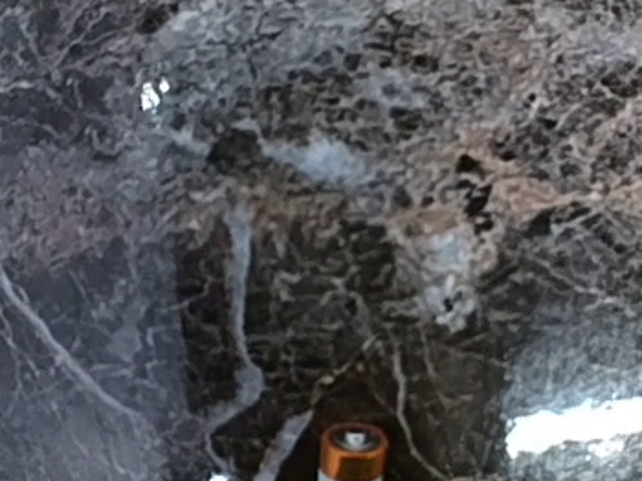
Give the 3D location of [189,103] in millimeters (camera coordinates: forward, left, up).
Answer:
(90, 19, 20)

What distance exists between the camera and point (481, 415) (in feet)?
0.321

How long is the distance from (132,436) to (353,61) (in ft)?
0.234

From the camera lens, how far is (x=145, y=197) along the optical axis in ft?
0.307

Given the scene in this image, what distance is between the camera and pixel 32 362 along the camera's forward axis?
0.101 m

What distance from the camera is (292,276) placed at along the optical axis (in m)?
0.095

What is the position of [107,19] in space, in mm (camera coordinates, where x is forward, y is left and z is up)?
(88, 33, 34)

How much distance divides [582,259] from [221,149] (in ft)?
0.188

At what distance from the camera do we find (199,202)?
93 mm

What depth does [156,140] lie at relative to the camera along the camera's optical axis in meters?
0.092

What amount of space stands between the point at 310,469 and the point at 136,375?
0.108ft

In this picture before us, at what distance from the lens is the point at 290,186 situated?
0.092 meters

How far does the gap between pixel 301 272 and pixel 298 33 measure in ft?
0.115

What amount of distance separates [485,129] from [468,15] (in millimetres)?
17

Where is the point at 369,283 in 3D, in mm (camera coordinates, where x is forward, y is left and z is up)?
(94, -7, -6)

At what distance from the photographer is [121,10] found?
8.8cm

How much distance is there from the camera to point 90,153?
0.093m

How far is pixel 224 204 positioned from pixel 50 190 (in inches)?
1.14
